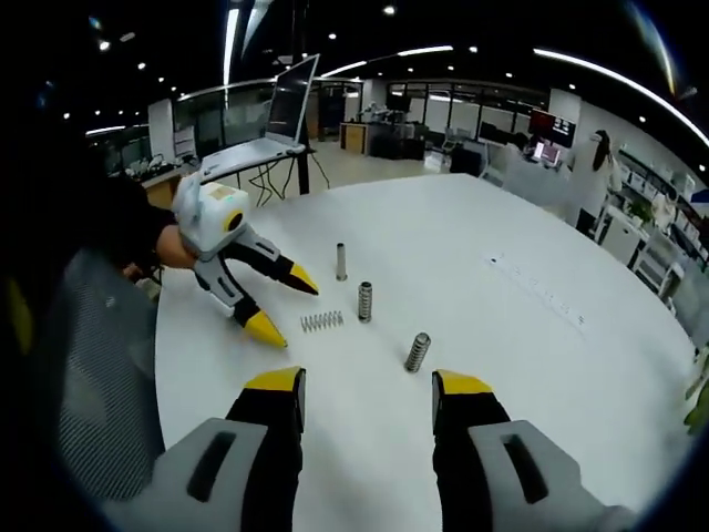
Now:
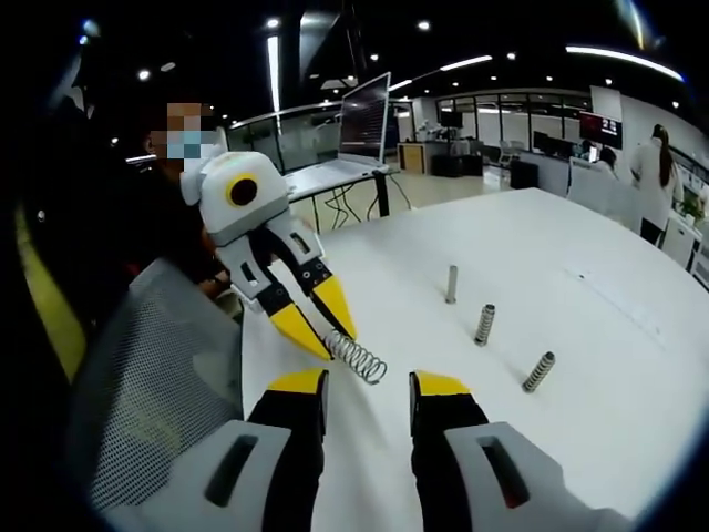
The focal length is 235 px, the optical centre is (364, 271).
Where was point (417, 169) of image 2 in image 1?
[356, 149]
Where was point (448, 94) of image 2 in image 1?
[401, 79]
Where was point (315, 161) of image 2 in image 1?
[254, 137]
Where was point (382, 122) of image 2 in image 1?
[302, 105]
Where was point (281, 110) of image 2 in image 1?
[231, 83]
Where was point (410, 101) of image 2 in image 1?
[361, 82]
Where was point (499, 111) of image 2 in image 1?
[450, 99]
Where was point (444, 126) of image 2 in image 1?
[390, 109]
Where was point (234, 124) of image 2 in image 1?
[181, 97]
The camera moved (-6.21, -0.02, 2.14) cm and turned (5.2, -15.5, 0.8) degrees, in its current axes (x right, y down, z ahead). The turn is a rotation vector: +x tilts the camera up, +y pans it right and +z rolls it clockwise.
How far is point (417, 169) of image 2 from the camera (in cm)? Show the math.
Same point in image 1: (356, 149)
Lens distortion: too large to triangulate
Depth by eye: about 474.9 cm
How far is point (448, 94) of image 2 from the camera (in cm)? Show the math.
Same point in image 1: (401, 79)
Lens distortion: too large to triangulate
Depth by eye: about 482.5 cm
